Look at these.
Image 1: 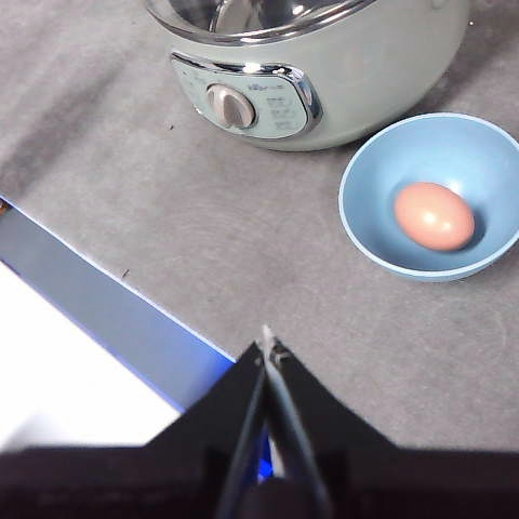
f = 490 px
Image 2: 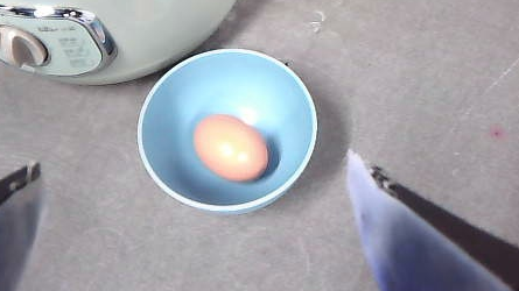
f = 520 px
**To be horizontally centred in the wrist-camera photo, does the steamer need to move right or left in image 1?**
left

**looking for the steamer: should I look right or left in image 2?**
left

